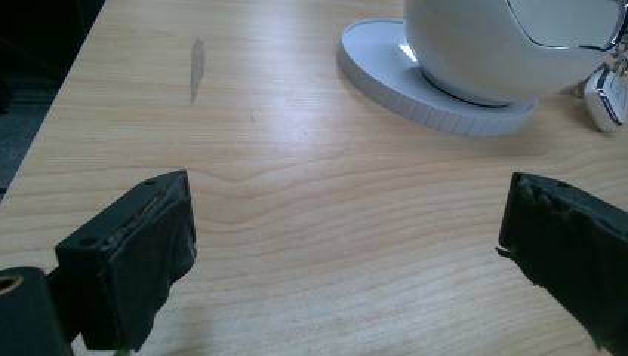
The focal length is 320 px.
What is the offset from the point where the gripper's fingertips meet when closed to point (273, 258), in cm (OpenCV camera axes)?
(-2.6, 2.5, 1.7)

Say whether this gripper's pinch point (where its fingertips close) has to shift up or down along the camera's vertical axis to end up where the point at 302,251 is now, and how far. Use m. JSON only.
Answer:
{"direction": "down", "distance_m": 0.023}

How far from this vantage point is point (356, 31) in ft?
0.957

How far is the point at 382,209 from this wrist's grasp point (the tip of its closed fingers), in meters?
0.055

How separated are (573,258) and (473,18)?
0.520ft

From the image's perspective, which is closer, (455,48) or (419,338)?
(419,338)

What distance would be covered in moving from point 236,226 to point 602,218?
118mm

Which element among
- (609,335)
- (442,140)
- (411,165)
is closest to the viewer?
(609,335)

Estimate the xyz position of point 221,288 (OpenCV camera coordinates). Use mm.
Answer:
(-34, 41, 118)

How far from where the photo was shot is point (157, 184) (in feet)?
0.262

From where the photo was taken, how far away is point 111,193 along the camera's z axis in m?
0.138

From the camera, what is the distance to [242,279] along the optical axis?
0.401ft

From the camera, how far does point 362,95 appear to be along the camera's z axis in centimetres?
24.0

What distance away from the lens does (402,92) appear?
0.226m

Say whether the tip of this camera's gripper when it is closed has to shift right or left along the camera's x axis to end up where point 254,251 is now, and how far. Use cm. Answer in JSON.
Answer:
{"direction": "left", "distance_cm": 3.4}

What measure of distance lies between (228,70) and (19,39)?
1327mm

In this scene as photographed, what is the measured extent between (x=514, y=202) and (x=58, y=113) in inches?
8.21

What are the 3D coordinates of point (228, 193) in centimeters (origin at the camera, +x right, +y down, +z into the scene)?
(-4.0, 0.7, 15.0)

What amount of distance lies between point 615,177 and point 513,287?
0.155m

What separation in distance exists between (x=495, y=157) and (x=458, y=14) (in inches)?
3.71

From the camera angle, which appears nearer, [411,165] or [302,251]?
[302,251]

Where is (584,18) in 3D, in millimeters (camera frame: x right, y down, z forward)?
(185, -110, 219)

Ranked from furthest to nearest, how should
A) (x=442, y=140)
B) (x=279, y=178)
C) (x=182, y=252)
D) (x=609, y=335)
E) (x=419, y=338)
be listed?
(x=442, y=140), (x=279, y=178), (x=419, y=338), (x=182, y=252), (x=609, y=335)

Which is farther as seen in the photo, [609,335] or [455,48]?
[455,48]

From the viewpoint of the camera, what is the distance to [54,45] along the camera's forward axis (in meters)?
1.119

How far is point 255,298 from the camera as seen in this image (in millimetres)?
118

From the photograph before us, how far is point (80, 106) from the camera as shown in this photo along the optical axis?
0.174 metres
